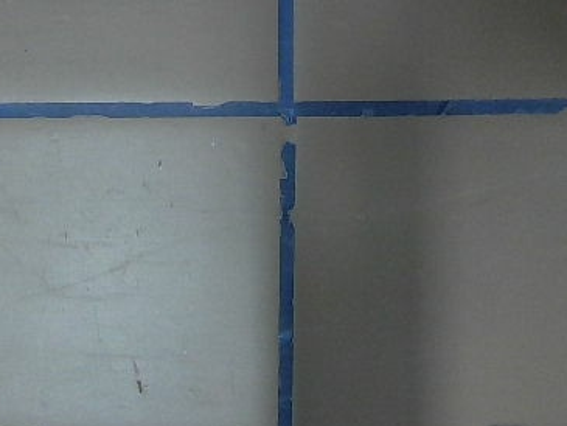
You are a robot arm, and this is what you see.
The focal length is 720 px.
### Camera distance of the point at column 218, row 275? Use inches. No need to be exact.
19 in from the camera.

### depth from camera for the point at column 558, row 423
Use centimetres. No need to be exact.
About 53 cm from the camera.

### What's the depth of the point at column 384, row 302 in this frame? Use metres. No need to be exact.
0.50 m, roughly.

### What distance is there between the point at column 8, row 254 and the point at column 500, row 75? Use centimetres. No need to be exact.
Estimated: 35 cm.

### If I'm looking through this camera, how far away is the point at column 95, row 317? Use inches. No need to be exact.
19 in from the camera.

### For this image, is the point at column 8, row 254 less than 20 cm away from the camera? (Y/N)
N

